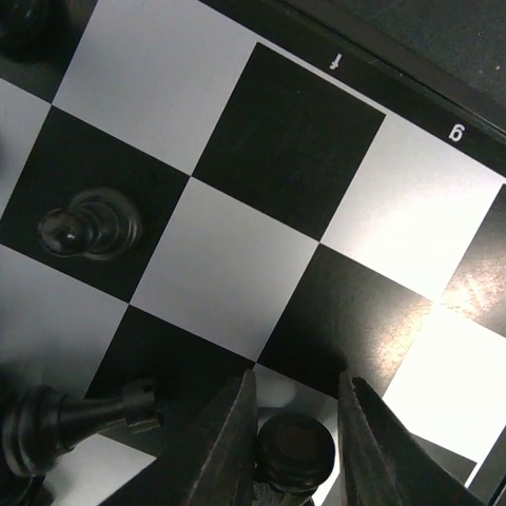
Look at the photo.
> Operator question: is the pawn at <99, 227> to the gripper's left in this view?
yep
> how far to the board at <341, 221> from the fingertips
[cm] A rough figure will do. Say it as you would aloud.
four centimetres
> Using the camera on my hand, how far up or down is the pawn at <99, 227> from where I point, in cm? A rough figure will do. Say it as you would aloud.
four centimetres up
